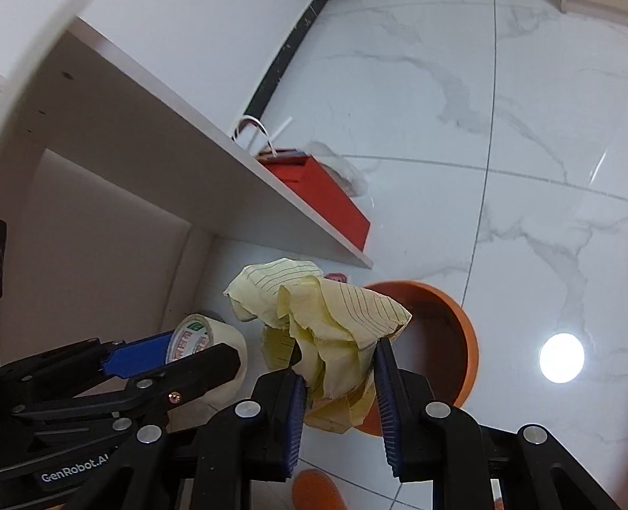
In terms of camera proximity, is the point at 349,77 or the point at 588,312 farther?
the point at 349,77

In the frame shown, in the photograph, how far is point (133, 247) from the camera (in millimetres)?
778

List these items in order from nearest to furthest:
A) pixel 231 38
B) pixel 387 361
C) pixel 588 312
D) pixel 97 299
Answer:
pixel 387 361, pixel 588 312, pixel 97 299, pixel 231 38

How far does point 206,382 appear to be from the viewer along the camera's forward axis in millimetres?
123

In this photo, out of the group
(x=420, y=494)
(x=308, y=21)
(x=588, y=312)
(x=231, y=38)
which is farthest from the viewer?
(x=308, y=21)

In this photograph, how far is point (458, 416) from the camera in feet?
0.22

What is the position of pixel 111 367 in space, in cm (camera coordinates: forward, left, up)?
(14.2, 10.9, -5.8)

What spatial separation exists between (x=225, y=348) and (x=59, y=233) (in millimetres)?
728

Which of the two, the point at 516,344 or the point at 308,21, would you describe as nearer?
the point at 516,344

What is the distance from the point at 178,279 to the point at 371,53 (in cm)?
96.5

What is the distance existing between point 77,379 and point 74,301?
706 millimetres

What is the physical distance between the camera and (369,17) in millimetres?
1031

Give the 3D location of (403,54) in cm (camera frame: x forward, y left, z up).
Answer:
(88.4, -28.0, 65.9)

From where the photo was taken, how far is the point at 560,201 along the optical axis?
55.4cm

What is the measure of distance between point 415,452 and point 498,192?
713 millimetres

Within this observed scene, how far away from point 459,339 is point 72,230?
89.1cm

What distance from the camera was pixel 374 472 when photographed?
575 mm

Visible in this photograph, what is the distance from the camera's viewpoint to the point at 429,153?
0.74 metres

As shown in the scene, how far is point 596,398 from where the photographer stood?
40.6 centimetres

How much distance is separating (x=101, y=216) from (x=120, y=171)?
221 mm

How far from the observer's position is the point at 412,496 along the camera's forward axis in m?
0.52

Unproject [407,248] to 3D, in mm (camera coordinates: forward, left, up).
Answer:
(699, -205, 15)

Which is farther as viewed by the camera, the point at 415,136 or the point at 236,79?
the point at 236,79
